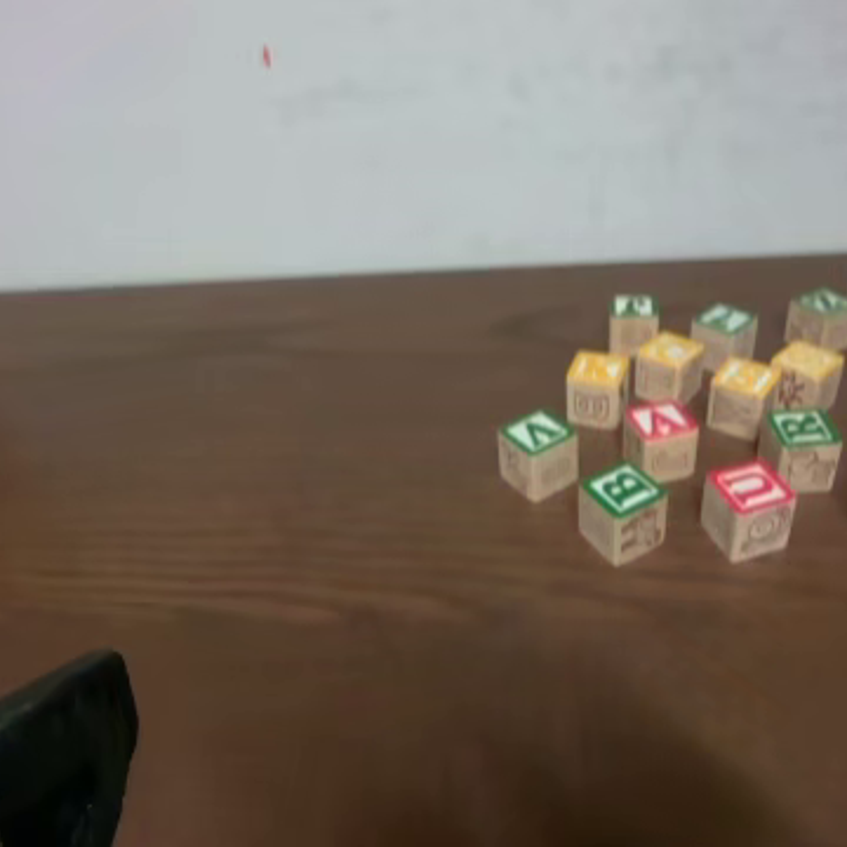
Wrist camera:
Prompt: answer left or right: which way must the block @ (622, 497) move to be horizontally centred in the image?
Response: left

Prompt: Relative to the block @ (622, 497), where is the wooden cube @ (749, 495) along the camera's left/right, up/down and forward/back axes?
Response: right: 5.6 cm / up: 0.1 cm / back: 0.4 cm

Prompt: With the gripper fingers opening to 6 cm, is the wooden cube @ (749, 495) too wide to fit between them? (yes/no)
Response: no

